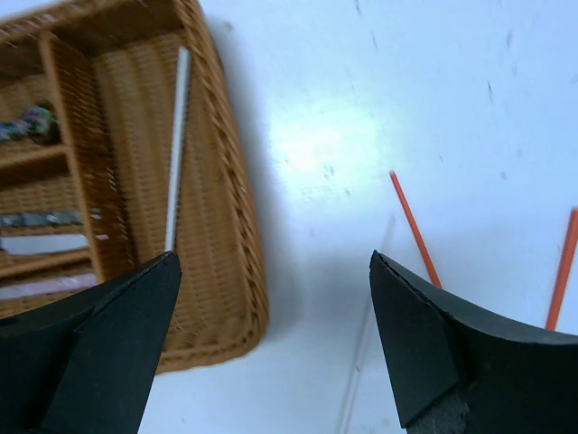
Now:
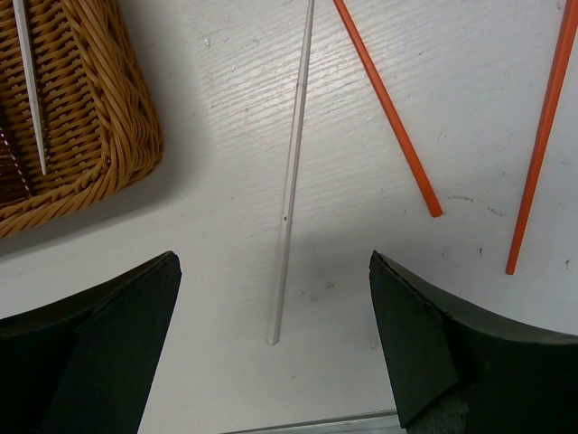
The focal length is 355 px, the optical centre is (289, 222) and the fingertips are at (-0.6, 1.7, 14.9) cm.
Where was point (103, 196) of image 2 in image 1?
[244, 343]
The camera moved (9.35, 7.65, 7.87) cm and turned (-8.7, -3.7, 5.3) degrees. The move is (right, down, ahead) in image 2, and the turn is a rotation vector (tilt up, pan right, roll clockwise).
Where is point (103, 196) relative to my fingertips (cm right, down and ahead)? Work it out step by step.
In image 1: (244, 343)
Lens distortion: small
Corrected for the turn = (244, 343) rotated by (8.7, 3.7, -5.3) degrees = (277, 287)
Disparity in x = 277 - 103 = 174 px
Pixels from centre = 277 - 289 = -12 px
Depth = (focal length · move right - pixels from centre · move ahead) / disparity = (355 · 9.35 - (-12) · 7.87) / 174 = (3319.25 - (-94.44)) / 174 = 3413.69 / 174 = 19.6 cm
Right of the camera = (x - centre x) · depth / focal length = (103 - 289) · 19.6 / 355 = -10.3 cm
Down from the camera = (y - centre y) · depth / focal length = (196 - 222) · 19.6 / 355 = -1.4 cm
From the fingertips = (right, down, depth) - fingertips = (-10.3, -1.4, 19.6) - (-0.6, 1.7, 14.9) = (-9.7, -3.1, 4.7) cm
If I closed now, would that point be between the fingertips? no
